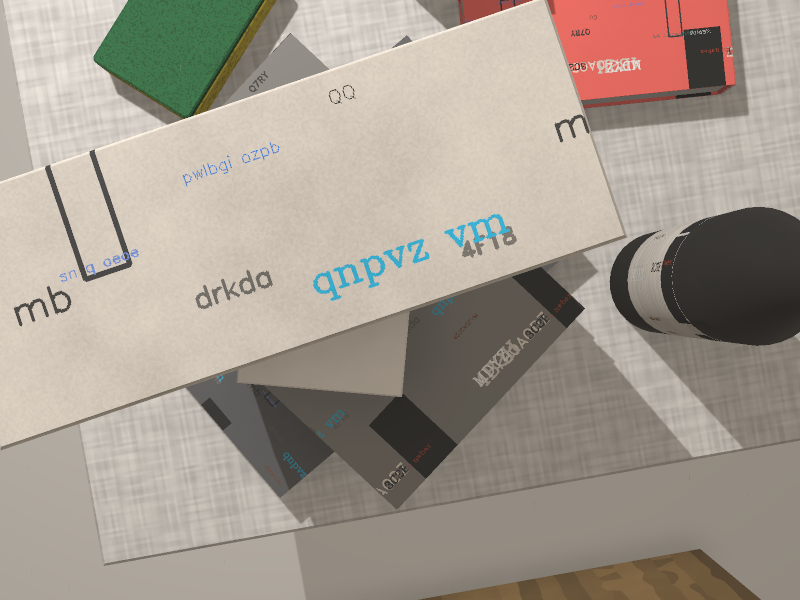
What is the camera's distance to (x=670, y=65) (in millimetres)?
478

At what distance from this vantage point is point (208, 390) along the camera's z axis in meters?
0.477

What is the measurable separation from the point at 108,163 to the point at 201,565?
1006 mm

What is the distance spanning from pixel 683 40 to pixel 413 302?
35.5 centimetres

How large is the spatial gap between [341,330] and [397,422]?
0.268 meters

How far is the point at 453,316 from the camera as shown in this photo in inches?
18.01

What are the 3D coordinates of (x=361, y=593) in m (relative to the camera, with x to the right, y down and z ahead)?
(-0.051, 0.385, 1.108)

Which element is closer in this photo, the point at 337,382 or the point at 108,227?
the point at 108,227

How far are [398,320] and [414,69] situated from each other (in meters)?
0.225

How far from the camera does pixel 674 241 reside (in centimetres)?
40.1

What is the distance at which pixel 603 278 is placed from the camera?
0.502 m

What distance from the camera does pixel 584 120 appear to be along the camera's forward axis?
0.643 feet

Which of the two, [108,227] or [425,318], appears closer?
[108,227]

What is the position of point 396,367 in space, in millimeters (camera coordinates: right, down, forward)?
(-2, 33, 412)

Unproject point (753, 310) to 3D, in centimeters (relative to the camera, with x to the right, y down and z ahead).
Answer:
(14.1, 0.4, 33.6)

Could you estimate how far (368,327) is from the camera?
1.353 feet

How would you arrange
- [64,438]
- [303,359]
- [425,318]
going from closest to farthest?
[303,359]
[425,318]
[64,438]

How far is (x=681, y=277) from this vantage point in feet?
1.228

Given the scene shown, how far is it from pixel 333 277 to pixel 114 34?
1.140 ft

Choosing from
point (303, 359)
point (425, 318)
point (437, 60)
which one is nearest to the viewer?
point (437, 60)

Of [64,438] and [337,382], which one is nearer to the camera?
[337,382]

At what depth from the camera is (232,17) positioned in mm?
476

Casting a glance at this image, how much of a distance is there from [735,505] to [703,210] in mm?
734
